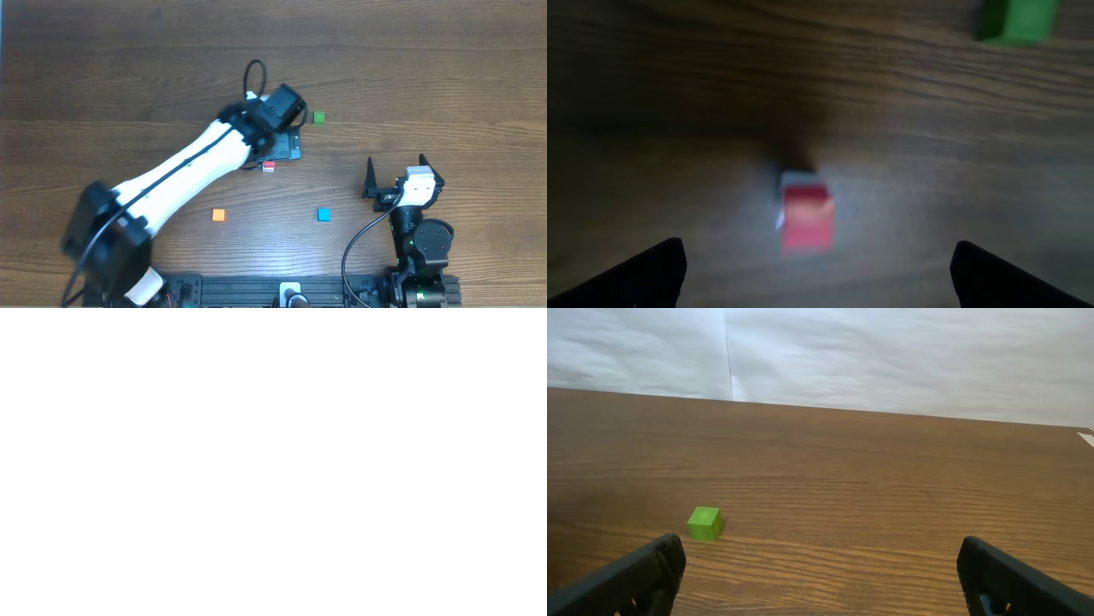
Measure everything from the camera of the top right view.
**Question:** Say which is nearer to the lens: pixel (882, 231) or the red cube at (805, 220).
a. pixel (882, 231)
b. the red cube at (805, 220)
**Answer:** b.

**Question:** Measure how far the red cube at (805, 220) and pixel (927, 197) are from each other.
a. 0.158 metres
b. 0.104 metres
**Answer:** b.

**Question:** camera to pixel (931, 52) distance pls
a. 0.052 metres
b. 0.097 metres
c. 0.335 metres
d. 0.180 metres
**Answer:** d.

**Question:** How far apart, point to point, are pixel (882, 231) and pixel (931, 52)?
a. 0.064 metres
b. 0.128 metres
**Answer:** b.

